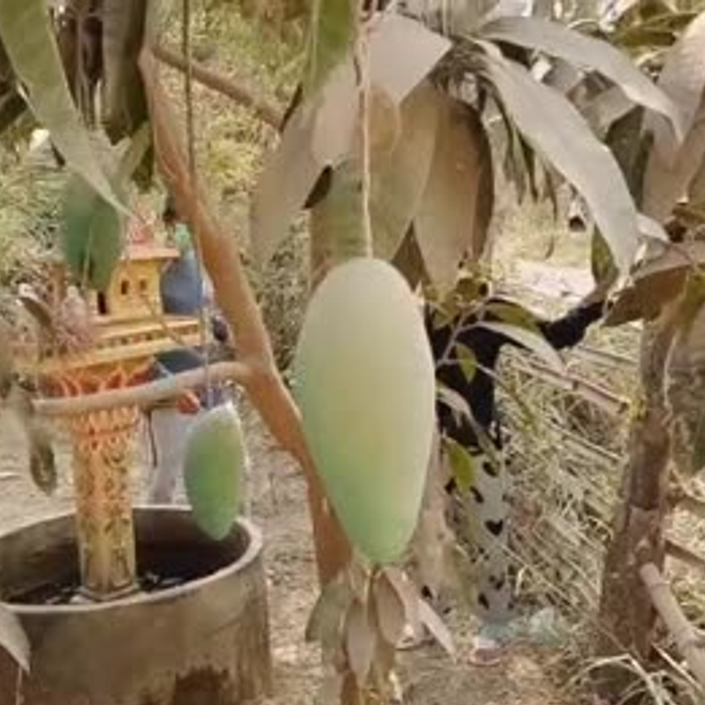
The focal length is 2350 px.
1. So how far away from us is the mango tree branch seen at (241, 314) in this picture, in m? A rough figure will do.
1.74 m.
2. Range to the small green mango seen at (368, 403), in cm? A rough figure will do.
It's roughly 120 cm from the lens.
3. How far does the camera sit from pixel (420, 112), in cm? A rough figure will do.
The camera is 145 cm from pixel (420, 112).
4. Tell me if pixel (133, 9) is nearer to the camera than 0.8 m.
no
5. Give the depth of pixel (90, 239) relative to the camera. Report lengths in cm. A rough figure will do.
Maybe 176 cm.
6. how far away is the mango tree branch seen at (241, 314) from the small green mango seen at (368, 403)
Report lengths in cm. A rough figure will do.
About 55 cm.
